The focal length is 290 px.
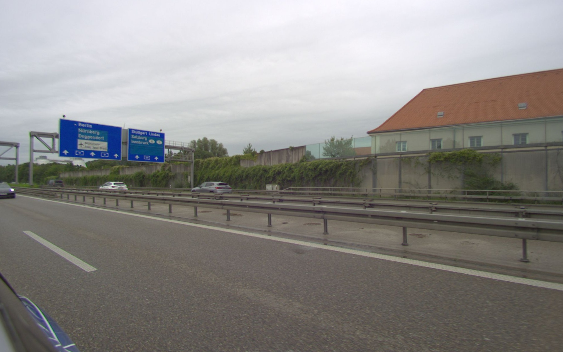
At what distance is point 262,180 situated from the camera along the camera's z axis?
139 ft

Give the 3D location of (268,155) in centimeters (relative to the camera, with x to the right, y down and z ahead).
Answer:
(-131, -281, 4329)

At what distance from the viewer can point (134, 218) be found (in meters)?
11.3

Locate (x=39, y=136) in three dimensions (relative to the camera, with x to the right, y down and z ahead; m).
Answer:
(-34.78, -5.44, 42.88)

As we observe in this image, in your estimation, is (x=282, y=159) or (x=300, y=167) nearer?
(x=300, y=167)

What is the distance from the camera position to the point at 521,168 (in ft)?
69.9

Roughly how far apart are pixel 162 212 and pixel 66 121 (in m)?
42.7

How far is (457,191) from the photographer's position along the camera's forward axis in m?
23.7

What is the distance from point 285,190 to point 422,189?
57.8ft

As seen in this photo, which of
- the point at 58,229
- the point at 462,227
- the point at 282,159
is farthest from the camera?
the point at 282,159

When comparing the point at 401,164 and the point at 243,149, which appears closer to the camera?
the point at 401,164

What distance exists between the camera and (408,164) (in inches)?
1045

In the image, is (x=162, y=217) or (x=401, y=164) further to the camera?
(x=401, y=164)

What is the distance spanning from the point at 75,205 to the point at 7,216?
5.54 m

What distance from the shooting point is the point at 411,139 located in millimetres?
29917

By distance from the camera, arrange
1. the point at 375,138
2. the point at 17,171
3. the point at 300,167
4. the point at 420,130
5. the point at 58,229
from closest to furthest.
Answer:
the point at 58,229
the point at 420,130
the point at 375,138
the point at 300,167
the point at 17,171

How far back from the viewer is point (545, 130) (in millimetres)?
24144

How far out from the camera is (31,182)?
42098 millimetres

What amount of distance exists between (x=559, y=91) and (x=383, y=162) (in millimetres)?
15824

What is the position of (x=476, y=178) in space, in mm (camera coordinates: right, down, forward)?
(15191, 238, 22263)

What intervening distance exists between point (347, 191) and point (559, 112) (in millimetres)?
18479

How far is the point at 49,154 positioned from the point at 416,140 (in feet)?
164

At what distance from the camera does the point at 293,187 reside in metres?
37.2
